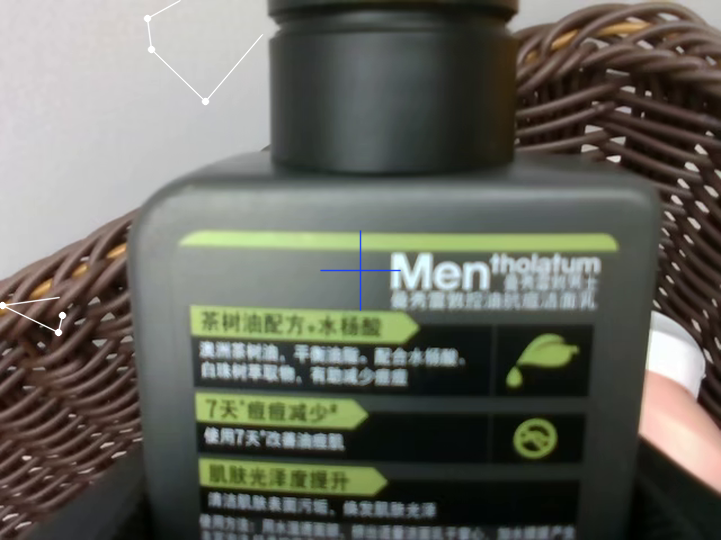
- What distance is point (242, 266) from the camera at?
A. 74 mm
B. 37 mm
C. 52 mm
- A.
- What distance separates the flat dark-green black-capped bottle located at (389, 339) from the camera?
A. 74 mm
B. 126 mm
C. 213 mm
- A.
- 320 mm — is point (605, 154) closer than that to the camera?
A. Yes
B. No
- A.
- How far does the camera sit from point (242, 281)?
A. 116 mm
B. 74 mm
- B.
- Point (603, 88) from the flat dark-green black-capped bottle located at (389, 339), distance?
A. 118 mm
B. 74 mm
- A.
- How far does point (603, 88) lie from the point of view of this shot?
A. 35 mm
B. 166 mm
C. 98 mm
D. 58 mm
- B.
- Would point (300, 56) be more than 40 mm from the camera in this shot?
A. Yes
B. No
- A.
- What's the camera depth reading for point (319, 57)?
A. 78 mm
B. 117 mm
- A.
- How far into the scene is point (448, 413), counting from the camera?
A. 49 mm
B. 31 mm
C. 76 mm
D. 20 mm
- C.
